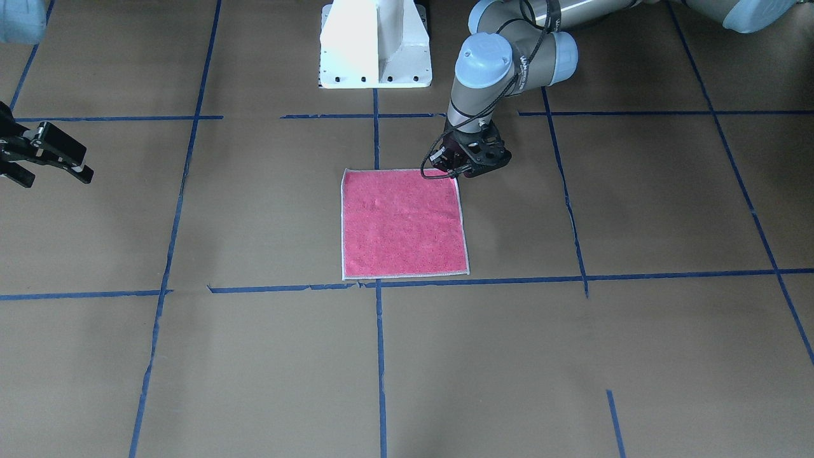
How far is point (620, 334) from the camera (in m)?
0.815
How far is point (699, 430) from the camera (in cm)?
75.4
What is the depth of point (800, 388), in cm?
78.5
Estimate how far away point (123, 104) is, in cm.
97.3
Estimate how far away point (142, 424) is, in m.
0.723
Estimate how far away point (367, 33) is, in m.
0.969
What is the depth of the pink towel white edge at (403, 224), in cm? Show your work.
Physical size ≈ 24.9 cm
Endpoints: (341, 224), (465, 224)
Size in the image = 465 - 341 = 124 px
Focal length ≈ 440 px
Depth = focal length × physical size / size in the image = 440 × 24.9 / 124 = 88.4 cm
